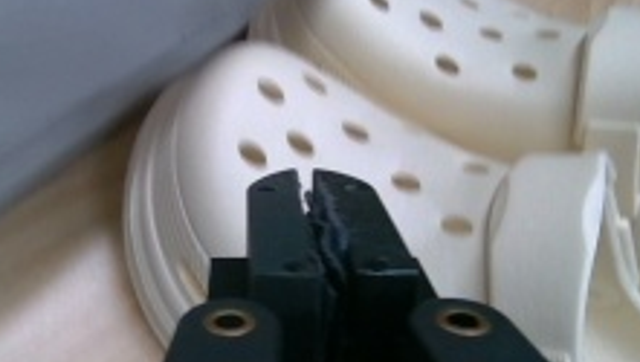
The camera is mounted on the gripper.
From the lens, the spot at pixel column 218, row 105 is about 19.1 cm away.
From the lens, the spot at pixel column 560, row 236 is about 17.7 cm away.
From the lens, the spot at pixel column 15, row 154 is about 21.5 cm away.
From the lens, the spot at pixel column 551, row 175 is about 19.1 cm away.
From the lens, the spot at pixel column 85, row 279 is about 21.5 cm away.
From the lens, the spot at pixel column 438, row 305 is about 7.7 cm away.
